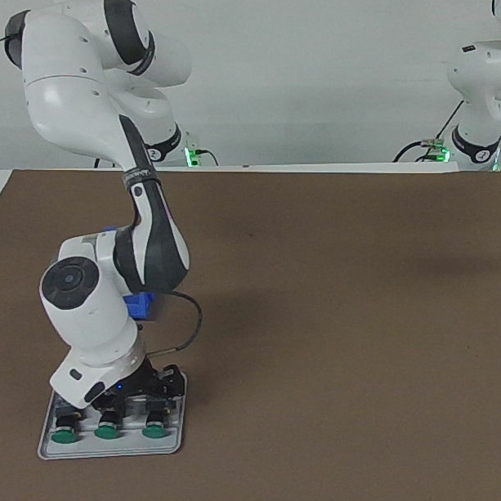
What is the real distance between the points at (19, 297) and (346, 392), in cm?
68.6
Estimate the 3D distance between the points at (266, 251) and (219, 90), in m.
0.913
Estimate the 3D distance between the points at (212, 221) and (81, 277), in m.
0.557
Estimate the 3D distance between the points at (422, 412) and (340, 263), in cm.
35.3
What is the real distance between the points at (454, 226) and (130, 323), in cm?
75.2
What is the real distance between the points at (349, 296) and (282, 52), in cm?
100.5
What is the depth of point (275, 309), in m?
1.014
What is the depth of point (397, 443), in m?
0.862
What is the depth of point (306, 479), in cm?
82.6
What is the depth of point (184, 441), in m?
0.856
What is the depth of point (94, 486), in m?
0.813
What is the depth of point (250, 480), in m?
0.824
